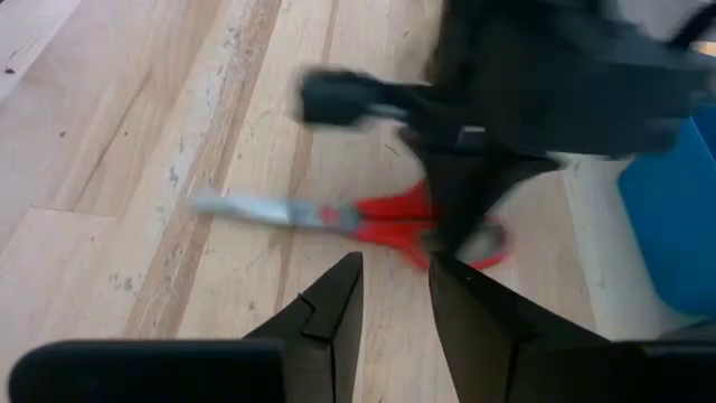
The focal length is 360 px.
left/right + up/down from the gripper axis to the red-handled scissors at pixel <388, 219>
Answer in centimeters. right by 0.7, then down by 3.1
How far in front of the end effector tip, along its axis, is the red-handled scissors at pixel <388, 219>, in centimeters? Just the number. 10.8
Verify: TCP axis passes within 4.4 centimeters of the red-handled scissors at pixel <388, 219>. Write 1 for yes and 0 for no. 1
